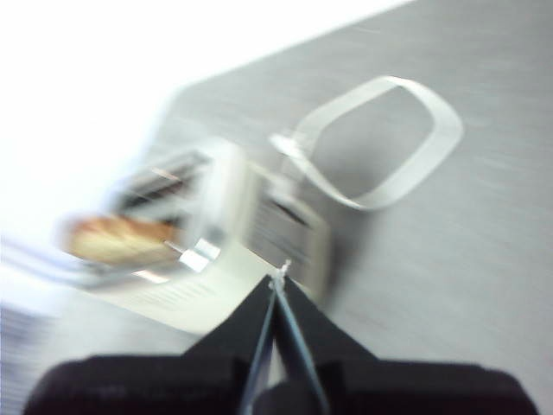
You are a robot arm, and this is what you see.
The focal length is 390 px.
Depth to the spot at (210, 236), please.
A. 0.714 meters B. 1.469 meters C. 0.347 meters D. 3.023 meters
C. 0.347 meters
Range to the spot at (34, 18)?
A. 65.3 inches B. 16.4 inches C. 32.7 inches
C. 32.7 inches
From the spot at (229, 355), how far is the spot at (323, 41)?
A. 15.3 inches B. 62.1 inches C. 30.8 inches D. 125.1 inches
C. 30.8 inches
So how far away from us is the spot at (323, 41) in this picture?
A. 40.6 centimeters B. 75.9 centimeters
B. 75.9 centimeters
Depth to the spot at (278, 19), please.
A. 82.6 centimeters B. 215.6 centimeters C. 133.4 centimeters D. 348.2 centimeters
A. 82.6 centimeters
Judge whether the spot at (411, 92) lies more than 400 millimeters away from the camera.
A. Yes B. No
A. Yes
